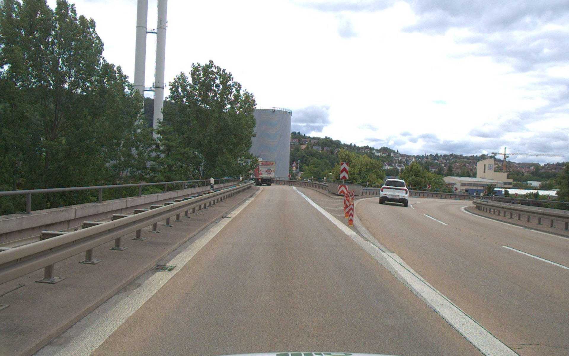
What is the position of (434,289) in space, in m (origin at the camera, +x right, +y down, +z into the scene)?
(2.01, 1.50, 6.59)

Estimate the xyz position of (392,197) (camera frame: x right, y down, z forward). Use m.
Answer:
(6.56, 1.34, 30.24)

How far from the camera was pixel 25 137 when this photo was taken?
39640mm

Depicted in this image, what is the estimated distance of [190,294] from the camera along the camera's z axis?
19.9 ft

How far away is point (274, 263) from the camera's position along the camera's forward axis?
831cm

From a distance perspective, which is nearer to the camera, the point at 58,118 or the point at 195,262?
the point at 195,262

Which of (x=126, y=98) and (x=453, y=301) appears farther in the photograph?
(x=126, y=98)

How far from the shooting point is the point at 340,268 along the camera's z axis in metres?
8.05

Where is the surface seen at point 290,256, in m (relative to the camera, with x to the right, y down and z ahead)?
(0.02, 1.46, 9.02)

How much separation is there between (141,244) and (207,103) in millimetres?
39298

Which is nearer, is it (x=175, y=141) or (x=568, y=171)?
(x=175, y=141)

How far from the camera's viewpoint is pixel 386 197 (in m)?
30.4

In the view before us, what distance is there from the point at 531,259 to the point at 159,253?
7.64m

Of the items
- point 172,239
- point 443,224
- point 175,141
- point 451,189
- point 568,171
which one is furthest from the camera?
point 451,189

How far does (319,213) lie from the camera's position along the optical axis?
64.6ft

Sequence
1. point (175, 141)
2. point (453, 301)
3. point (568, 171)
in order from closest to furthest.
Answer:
point (453, 301) < point (175, 141) < point (568, 171)

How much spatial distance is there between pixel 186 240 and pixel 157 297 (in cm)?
469

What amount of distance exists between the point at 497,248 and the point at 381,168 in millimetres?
52804

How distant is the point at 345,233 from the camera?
1286 cm

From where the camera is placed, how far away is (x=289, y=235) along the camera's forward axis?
1229 centimetres

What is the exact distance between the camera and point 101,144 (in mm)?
44814

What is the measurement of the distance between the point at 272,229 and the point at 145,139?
34.6 metres

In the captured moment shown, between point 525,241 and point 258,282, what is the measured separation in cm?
1041
